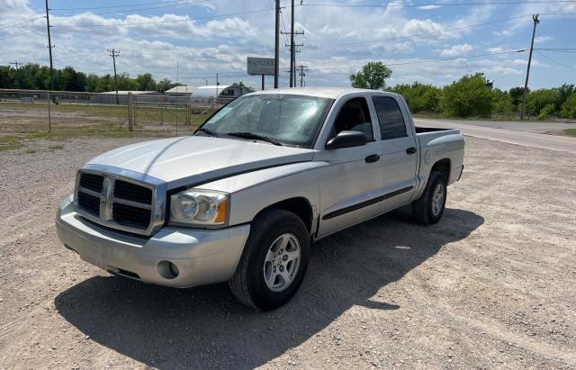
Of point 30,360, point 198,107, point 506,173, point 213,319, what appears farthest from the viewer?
point 198,107

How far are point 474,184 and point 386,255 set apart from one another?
17.6 feet

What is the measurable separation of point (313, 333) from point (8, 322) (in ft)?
7.47

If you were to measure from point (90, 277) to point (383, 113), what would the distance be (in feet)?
11.6

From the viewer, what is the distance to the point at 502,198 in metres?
8.22

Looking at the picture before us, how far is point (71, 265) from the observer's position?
446cm

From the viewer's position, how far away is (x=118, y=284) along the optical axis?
4.10 meters

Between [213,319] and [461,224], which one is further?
[461,224]

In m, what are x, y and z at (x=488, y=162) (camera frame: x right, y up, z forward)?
(5.72, 0.64, 12.96)

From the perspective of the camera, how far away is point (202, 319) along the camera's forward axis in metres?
3.55

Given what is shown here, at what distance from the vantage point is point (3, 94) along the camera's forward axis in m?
21.5

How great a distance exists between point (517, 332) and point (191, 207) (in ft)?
8.71

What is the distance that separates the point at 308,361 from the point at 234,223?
1063mm

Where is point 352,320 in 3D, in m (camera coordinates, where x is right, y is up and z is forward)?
(0.51, -1.07, 3.61)

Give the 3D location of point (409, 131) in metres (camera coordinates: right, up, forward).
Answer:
(1.51, 0.66, 5.61)

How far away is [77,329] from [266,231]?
1555 mm

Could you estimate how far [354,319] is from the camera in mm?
3625

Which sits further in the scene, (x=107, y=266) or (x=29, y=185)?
(x=29, y=185)

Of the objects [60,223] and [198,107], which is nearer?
[60,223]

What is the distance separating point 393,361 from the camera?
10.1ft

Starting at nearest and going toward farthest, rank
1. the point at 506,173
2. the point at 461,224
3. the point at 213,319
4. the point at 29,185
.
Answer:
the point at 213,319 → the point at 461,224 → the point at 29,185 → the point at 506,173

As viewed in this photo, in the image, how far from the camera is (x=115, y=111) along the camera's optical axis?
1702 inches

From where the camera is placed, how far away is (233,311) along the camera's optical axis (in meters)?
3.69
